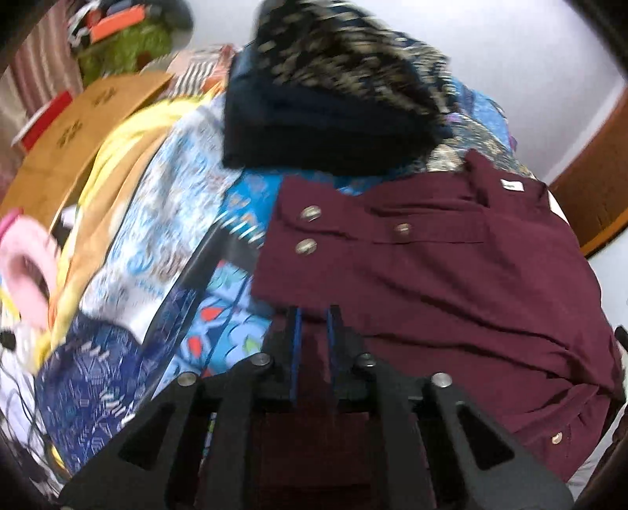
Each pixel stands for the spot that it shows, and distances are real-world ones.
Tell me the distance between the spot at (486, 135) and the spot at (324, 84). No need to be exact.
32 centimetres.

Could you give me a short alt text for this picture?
A black two-fingered gripper reaches toward a maroon buttoned garment lying on a heap of colourful patterned fabrics.

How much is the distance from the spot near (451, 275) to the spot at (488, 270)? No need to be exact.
4 centimetres.

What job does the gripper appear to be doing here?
Handling or folding clothes

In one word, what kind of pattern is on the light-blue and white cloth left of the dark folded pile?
Paisley

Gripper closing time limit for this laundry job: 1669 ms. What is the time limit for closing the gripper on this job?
The gripper closing time limit is 1669 ms.

